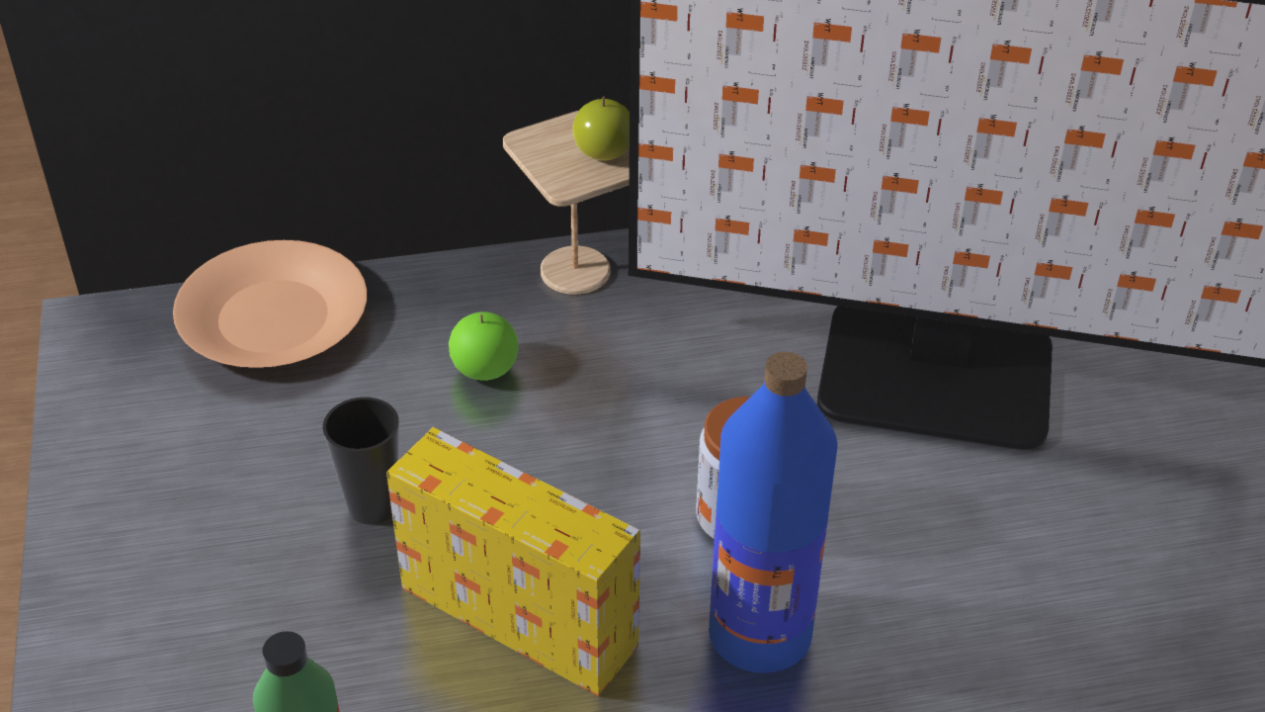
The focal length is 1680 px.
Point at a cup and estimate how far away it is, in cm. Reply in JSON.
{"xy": [364, 464], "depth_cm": 144.7}
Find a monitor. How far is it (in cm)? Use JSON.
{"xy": [959, 186], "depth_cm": 149.4}
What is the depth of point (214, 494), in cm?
153.7
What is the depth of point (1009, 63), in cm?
140.0
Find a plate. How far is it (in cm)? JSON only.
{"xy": [270, 304], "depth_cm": 172.1}
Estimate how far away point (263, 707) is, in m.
1.21
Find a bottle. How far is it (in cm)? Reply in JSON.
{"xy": [771, 521], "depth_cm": 126.8}
